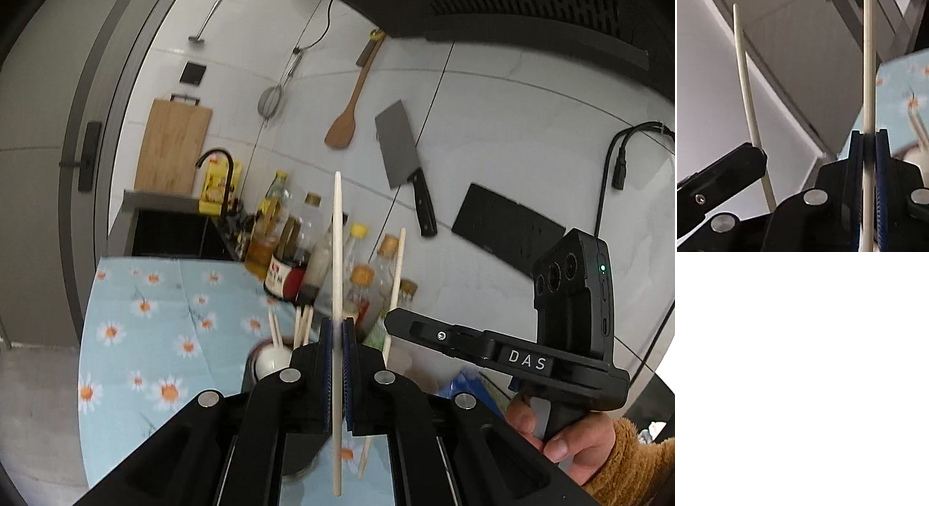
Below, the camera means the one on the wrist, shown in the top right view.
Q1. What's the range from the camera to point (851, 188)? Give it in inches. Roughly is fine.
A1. 3

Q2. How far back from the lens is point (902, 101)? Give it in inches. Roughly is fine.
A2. 23

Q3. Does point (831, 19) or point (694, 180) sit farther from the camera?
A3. point (831, 19)

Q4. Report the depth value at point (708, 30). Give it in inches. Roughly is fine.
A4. 62

